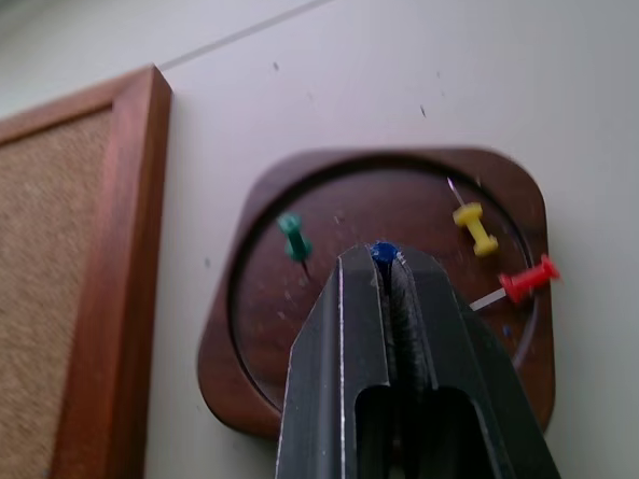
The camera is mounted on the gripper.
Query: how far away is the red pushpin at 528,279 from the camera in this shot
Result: The red pushpin at 528,279 sits about 4.3 inches away.
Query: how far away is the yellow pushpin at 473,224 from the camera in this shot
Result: The yellow pushpin at 473,224 sits about 4.8 inches away.
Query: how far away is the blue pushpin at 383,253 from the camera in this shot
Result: The blue pushpin at 383,253 sits about 3.7 inches away.
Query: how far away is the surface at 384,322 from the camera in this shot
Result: The surface at 384,322 sits about 2.7 inches away.
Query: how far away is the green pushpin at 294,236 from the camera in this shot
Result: The green pushpin at 294,236 sits about 5.2 inches away.
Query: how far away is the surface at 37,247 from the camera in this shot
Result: The surface at 37,247 sits about 6.2 inches away.
